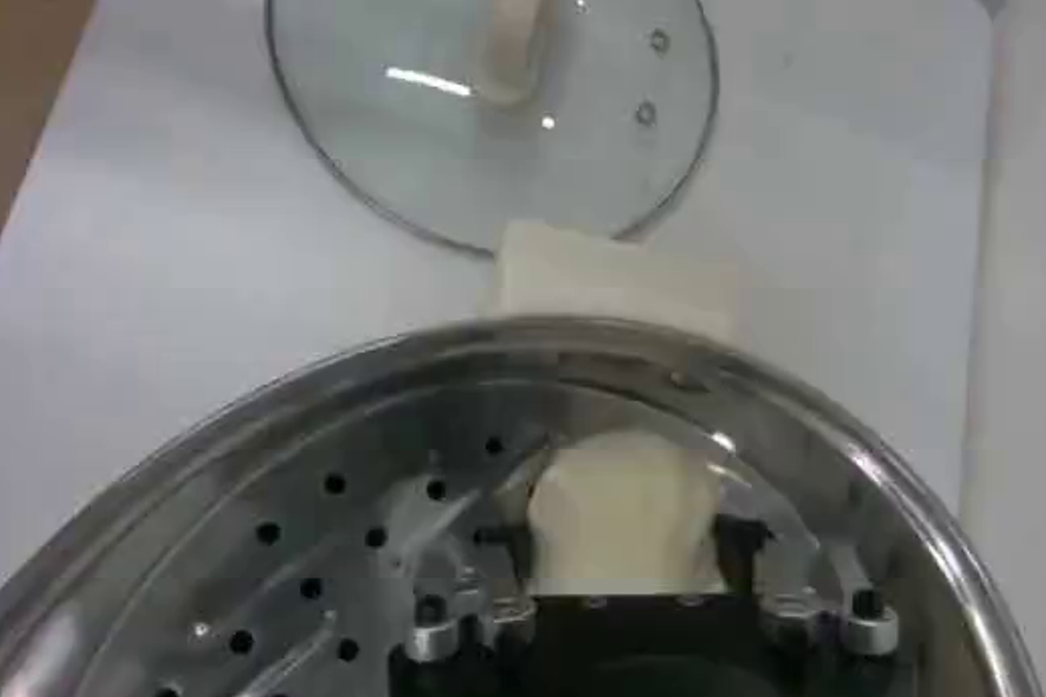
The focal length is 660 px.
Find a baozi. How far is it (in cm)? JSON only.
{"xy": [621, 512], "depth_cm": 19.5}
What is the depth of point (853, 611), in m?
0.13
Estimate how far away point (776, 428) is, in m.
0.19
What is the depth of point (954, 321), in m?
0.48
